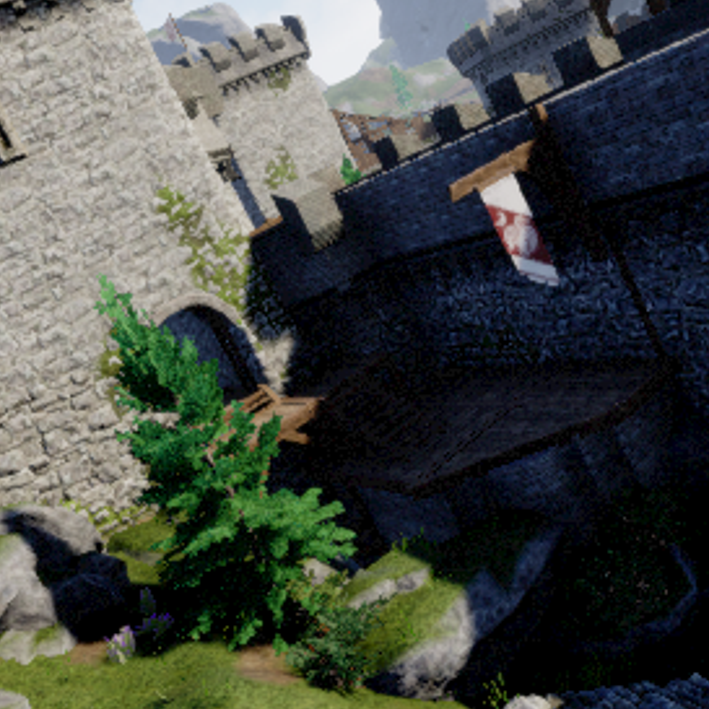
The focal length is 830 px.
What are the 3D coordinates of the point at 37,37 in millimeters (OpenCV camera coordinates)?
(-9110, -9206, 23603)

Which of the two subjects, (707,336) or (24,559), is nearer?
(24,559)

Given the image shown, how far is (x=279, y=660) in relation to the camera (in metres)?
16.5

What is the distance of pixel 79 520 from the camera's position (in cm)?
2001

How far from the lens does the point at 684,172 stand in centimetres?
1716

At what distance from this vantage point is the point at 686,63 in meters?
15.9

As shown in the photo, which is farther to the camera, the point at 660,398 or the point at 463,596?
the point at 660,398

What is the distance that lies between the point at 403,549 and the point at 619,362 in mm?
7940

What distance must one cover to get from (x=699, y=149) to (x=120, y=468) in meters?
17.1

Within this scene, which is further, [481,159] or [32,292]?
[32,292]

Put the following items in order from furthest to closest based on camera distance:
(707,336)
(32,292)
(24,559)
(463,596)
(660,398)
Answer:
1. (32,292)
2. (660,398)
3. (707,336)
4. (24,559)
5. (463,596)

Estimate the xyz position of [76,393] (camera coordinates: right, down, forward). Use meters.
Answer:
(-7.79, 1.00, 23.57)

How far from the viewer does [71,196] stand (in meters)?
23.9

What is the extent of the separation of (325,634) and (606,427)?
8.02 metres

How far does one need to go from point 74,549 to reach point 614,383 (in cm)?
1358

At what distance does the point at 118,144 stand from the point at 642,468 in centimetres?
1733

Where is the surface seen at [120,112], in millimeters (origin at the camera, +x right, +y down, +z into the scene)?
(-7013, -7351, 24738)

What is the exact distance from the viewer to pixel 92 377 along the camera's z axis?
2403 cm

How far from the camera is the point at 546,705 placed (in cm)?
1377

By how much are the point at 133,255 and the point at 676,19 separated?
16.1 metres

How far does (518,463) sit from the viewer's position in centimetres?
1994

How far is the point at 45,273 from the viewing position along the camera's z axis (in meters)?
23.5

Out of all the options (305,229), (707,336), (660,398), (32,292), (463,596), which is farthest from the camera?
(305,229)
